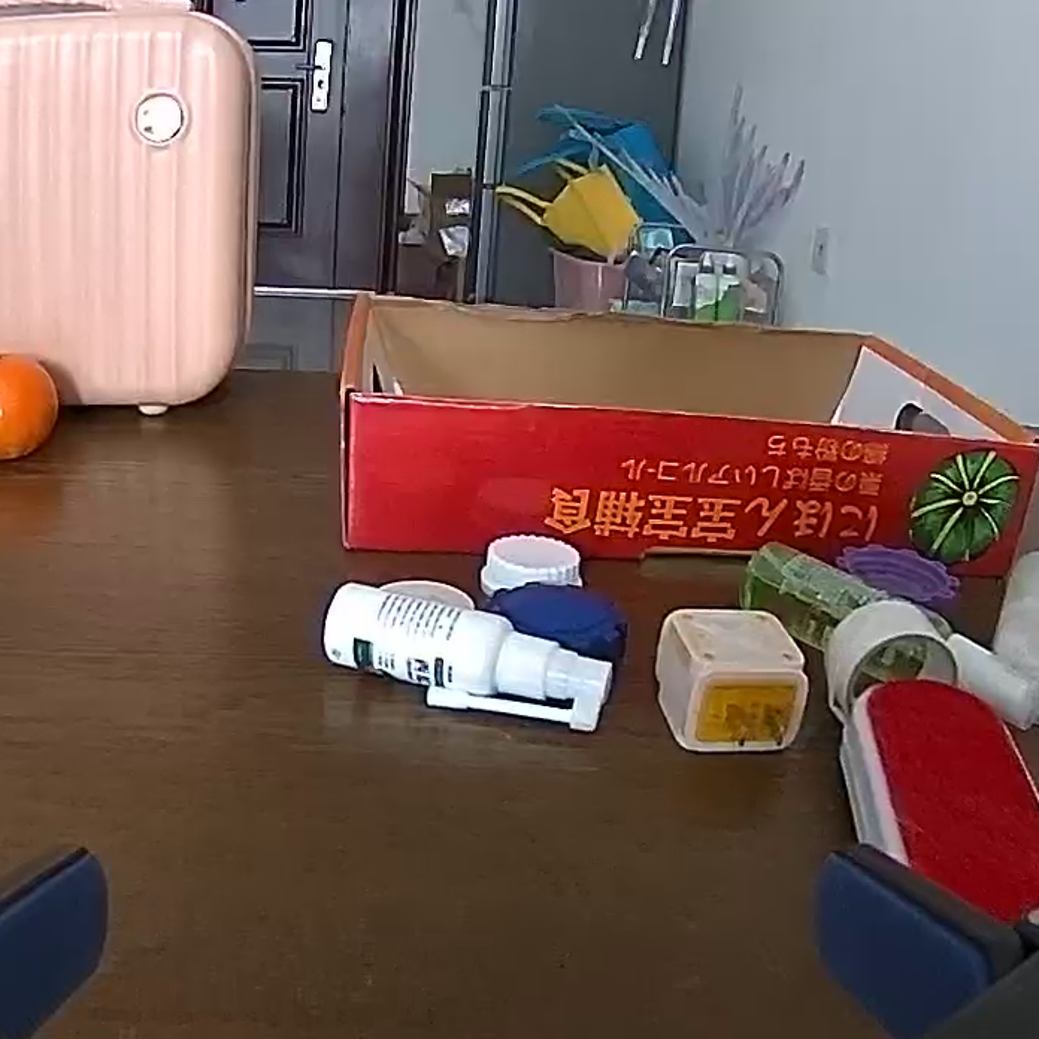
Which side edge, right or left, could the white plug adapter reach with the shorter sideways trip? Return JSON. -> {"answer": "right"}
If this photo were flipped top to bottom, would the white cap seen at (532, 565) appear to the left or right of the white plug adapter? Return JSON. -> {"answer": "left"}
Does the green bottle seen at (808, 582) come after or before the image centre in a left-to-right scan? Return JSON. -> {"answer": "after"}
